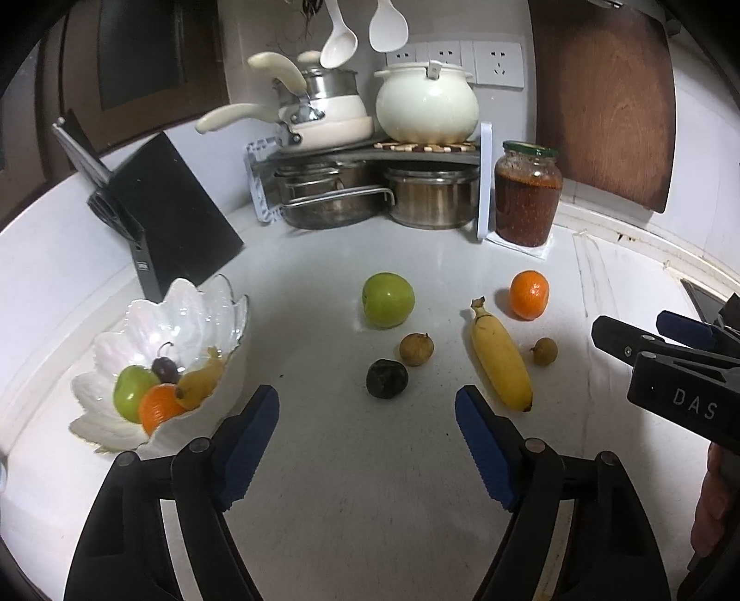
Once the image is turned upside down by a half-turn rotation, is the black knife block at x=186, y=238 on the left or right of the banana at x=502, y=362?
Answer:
right
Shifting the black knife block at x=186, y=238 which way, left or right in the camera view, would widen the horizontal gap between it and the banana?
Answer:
left
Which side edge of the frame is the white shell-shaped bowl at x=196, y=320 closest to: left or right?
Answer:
left
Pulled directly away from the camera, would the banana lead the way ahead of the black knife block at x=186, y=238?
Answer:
no
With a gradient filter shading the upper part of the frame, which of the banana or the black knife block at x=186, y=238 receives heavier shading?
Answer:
the black knife block
